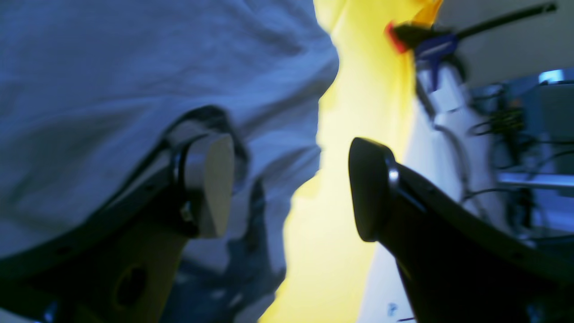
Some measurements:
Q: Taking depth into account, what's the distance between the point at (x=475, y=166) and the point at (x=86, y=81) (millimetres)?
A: 927
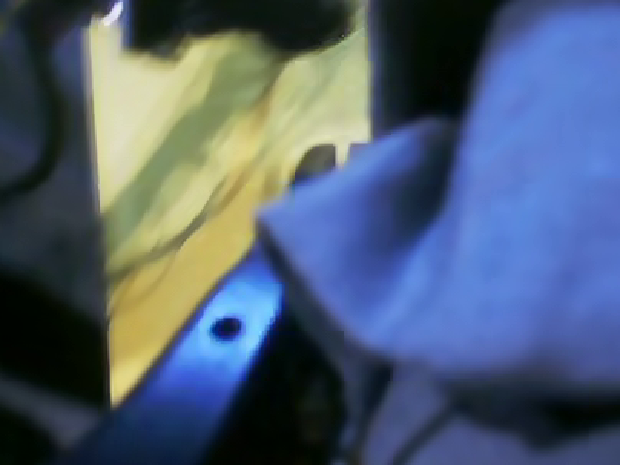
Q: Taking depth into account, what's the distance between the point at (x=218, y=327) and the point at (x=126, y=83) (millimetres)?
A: 539
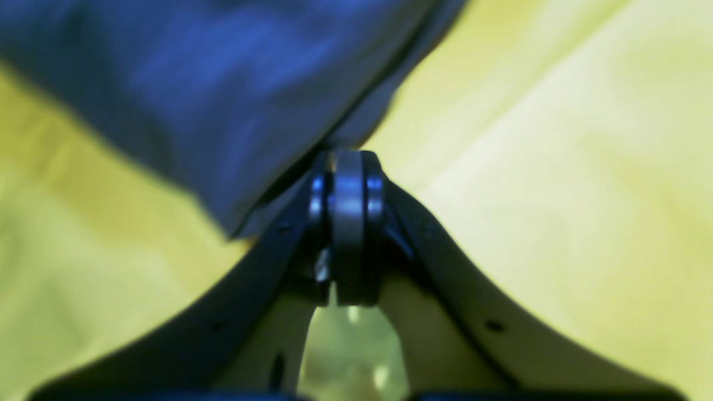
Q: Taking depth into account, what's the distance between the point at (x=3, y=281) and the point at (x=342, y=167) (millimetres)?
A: 208
